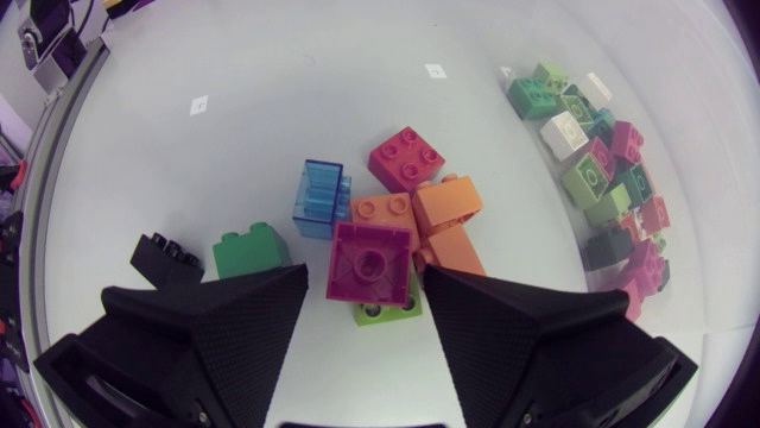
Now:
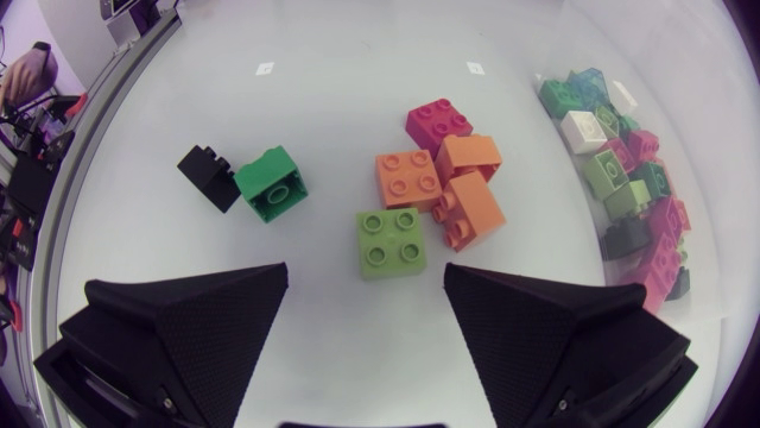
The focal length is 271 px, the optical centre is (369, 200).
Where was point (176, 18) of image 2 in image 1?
[103, 47]
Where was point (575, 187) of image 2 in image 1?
[553, 198]
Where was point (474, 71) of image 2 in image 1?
[435, 76]
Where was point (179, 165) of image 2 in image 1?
[132, 262]
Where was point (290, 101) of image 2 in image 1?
[233, 146]
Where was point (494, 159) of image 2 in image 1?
[474, 207]
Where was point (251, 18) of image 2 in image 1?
[180, 37]
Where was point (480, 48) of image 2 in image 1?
[438, 43]
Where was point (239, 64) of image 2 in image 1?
[171, 101]
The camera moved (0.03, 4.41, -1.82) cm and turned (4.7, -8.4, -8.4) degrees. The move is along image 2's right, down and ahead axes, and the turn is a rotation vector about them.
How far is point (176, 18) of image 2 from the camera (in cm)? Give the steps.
In image 1: (103, 47)
Lens distortion: too large to triangulate
Estimated depth ~ 28.3 cm
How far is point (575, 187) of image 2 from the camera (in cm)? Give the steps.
In image 1: (553, 198)
Lens distortion: too large to triangulate
Estimated depth ~ 16.6 cm
